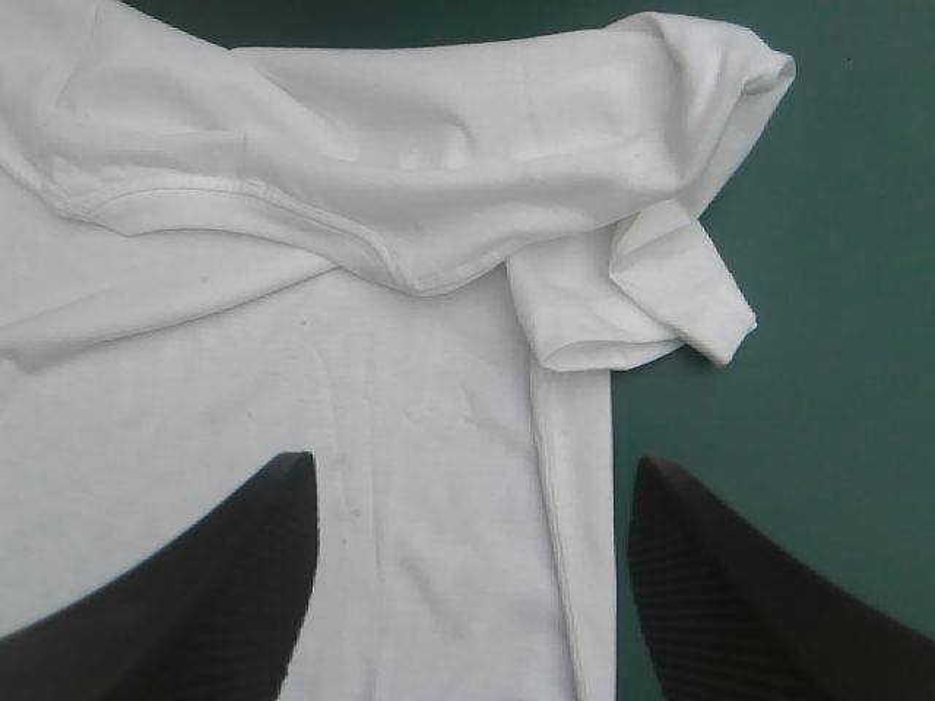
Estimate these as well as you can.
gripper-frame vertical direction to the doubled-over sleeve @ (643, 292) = down
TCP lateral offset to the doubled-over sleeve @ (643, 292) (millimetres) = right by 77
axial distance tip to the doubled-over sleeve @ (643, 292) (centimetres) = 20
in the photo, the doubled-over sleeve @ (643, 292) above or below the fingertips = above
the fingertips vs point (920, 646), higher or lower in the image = higher
